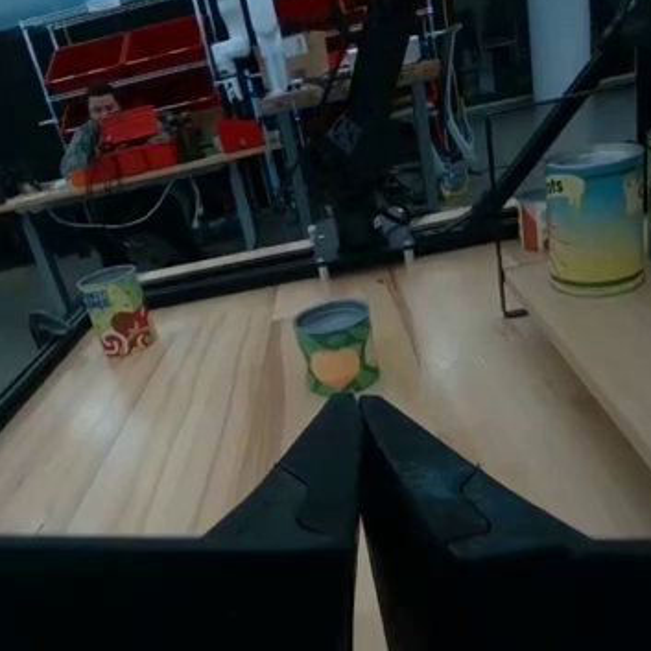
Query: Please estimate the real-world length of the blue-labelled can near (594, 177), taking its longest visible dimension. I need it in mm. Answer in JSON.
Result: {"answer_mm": 110}
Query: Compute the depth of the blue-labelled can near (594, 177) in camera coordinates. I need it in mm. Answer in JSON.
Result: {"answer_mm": 416}
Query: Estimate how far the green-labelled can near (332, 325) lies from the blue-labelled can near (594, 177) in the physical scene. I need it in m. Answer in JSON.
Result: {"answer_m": 0.217}
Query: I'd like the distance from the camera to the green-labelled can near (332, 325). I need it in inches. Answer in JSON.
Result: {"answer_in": 18.7}
